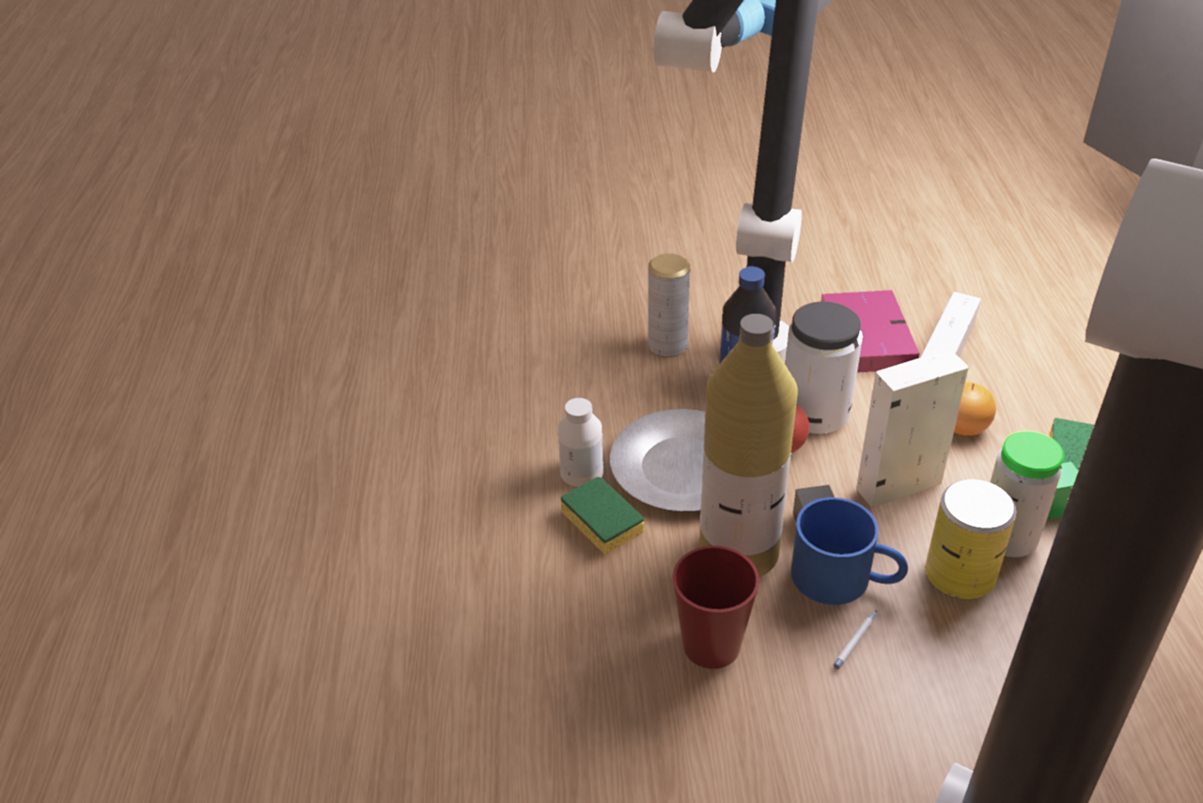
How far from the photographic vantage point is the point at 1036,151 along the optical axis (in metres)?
1.927

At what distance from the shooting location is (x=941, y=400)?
4.117ft

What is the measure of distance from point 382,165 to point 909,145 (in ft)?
2.889

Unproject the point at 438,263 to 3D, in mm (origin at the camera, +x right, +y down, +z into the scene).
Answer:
(-240, -203, 1722)

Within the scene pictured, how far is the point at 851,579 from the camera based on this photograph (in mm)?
1201

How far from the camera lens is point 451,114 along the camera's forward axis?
2.078 metres

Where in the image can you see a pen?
(853,641)

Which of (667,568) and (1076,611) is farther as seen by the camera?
(667,568)

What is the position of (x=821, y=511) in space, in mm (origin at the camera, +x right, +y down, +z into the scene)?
(235, 118, 1247)

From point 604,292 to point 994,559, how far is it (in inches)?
27.16

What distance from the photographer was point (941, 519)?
1.186m

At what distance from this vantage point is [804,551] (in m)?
1.199

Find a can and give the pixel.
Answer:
(668, 305)

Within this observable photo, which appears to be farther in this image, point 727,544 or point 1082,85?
point 1082,85

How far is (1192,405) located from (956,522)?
58.4cm

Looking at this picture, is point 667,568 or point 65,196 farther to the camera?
point 65,196

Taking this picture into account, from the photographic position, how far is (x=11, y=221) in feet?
6.037

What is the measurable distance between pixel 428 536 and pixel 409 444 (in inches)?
6.21

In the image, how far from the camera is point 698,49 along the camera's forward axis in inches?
52.87
